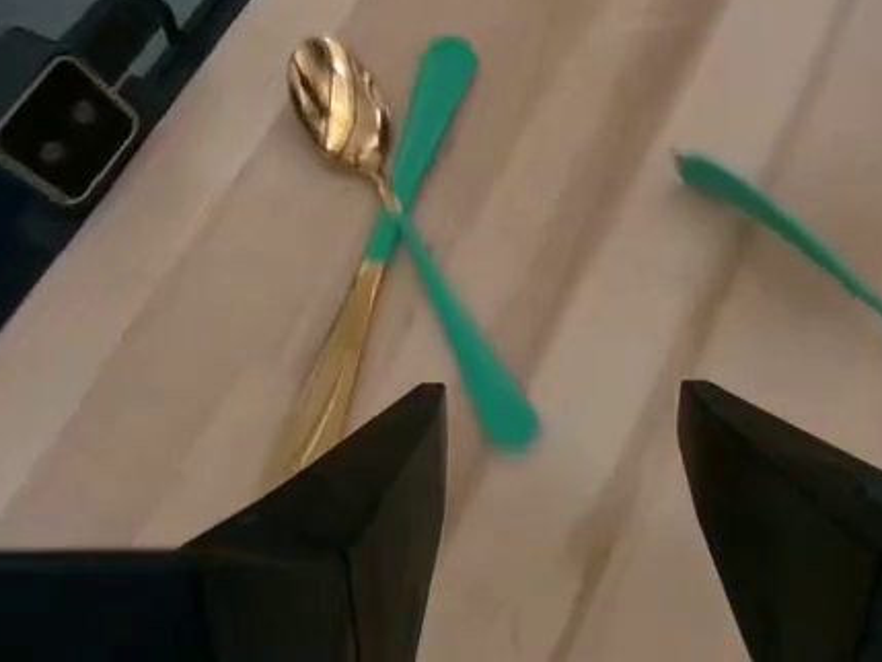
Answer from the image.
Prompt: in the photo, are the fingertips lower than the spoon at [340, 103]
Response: Yes

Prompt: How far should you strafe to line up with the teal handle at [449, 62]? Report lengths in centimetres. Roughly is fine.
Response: Left: 3 centimeters

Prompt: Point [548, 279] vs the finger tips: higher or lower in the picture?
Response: Higher

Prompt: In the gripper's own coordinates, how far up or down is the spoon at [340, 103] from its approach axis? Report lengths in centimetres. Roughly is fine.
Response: Up: 4 centimeters

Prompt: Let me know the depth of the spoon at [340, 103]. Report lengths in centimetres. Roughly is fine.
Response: 24 centimeters

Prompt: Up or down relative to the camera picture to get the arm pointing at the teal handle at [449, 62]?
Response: Up

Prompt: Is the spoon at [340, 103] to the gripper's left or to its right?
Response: Left

